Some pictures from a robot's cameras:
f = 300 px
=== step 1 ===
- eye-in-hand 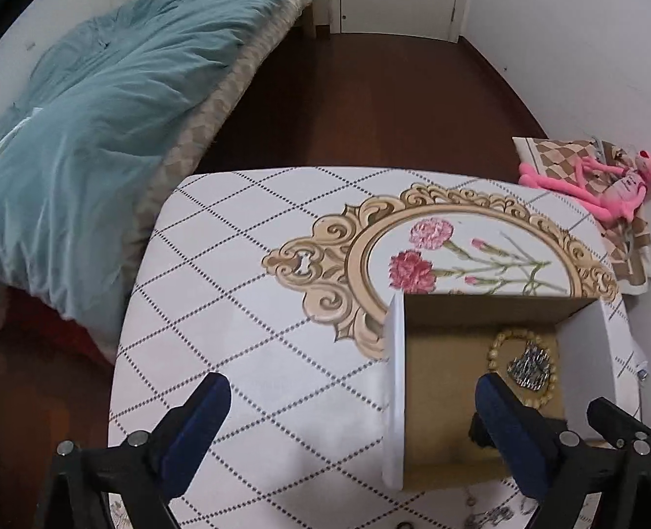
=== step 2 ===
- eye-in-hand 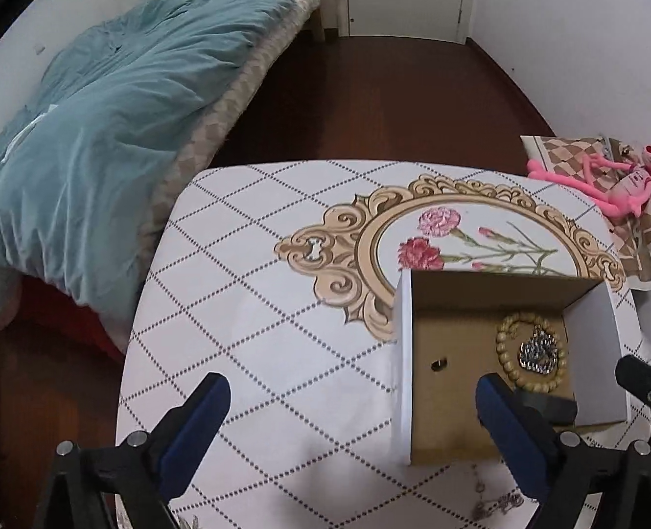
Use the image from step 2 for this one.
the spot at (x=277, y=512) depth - 17.2 cm.
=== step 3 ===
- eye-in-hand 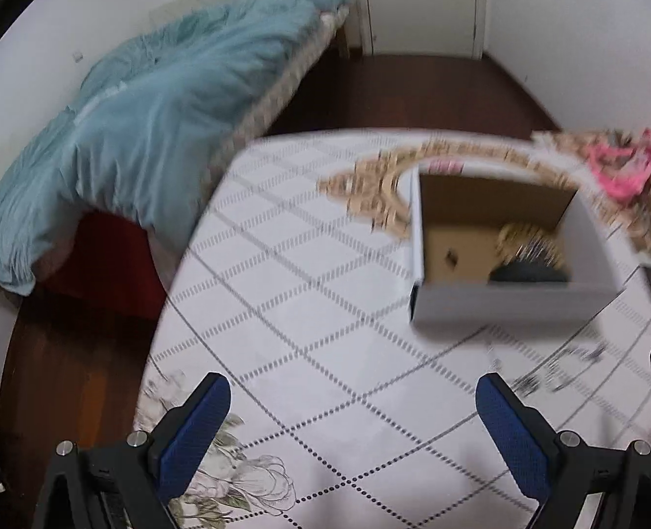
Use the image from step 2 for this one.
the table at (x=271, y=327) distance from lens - 25.0 cm.
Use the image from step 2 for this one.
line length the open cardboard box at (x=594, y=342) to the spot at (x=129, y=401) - 42.5 cm.
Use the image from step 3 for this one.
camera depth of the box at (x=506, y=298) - 18.5 cm.
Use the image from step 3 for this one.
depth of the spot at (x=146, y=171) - 31.4 cm.
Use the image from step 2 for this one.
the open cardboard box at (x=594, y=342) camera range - 16.8 cm.
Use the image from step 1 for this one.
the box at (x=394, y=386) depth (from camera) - 15.5 cm.
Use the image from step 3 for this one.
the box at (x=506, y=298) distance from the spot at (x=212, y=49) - 75.5 cm.
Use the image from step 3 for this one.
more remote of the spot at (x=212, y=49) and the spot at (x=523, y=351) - The spot at (x=212, y=49).
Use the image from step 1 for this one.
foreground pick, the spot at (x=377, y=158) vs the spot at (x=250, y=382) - The spot at (x=250, y=382).
